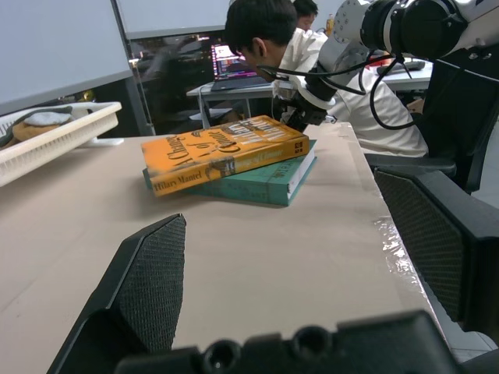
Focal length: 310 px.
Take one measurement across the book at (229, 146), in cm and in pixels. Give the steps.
Actual span: about 22.4 cm
Edges: (148, 170), (291, 129)
Span in the image = sqrt((291 - 148)^2 + (170 - 129)^2) = 149 px
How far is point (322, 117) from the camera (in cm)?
48.7
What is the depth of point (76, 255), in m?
0.338
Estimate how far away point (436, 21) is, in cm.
30.1
